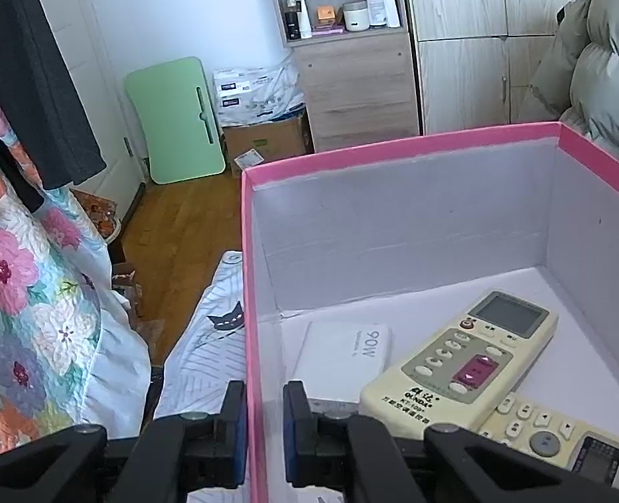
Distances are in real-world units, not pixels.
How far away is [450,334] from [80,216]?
3.173 ft

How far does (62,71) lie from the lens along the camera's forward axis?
0.710 meters

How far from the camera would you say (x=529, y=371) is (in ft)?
0.842

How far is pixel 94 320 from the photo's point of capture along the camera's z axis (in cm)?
96.9

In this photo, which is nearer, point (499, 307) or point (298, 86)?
point (499, 307)

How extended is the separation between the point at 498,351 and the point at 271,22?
6.685 feet

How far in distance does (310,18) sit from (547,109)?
3.465 ft

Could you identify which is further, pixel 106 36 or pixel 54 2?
pixel 106 36

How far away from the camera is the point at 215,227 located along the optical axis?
6.329ft

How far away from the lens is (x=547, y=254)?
32.0cm

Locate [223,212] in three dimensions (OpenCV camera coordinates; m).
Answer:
(-0.350, -0.162, 2.017)

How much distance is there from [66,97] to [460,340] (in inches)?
29.07

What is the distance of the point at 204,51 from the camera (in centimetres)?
205.2

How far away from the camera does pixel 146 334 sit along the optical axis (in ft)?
4.719

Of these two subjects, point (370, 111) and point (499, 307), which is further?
point (370, 111)

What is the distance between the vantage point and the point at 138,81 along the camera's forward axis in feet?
6.942

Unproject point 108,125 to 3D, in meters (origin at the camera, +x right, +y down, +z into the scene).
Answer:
(-0.880, -0.570, 2.026)

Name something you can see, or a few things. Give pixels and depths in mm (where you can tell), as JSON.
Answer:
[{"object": "cream remote", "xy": [463, 362], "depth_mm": 231}, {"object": "pink box", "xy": [257, 292]}]
